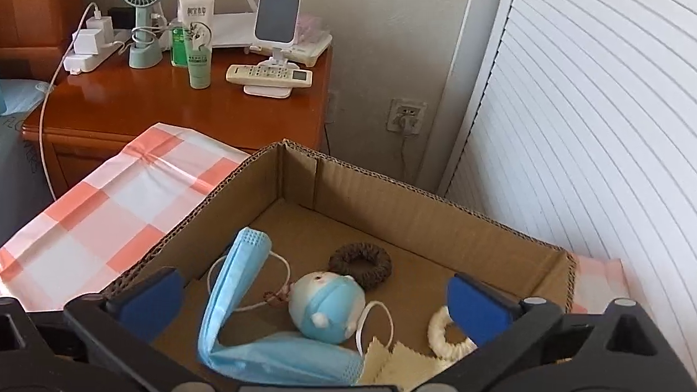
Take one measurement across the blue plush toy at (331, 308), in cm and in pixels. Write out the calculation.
True size ≈ 4.6 cm
Opposite edges: (288, 299), (360, 314)
Apparent size = √((360 − 288)² + (314 − 299)²) = 74 px
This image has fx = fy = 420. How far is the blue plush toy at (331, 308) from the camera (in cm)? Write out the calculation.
Distance from the camera = focal length × true size / apparent size = 420 × 4.6 / 74 = 26.1 cm
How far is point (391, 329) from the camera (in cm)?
28.0
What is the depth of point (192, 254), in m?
0.28
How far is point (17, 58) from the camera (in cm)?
65.5
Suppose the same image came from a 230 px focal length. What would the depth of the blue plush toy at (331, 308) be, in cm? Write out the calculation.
Distance from the camera = focal length × true size / apparent size = 230 × 4.6 / 74 = 14.3 cm
